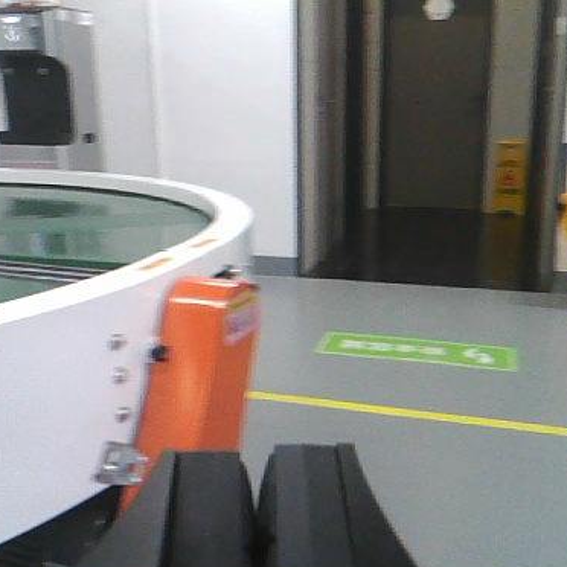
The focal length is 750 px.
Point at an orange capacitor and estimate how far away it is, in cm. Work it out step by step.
Location: (209, 323)
Edges: (151, 371), (245, 387)
Apparent size = √((245 - 151)² + (387 - 371)²) = 95 px
True size ≈ 12.5 cm
Distance from the camera = focal length × true size / apparent size = 750 × 12.5 / 95 = 98.7 cm
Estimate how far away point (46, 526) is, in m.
0.927
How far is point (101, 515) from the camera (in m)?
0.908
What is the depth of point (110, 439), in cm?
88.5
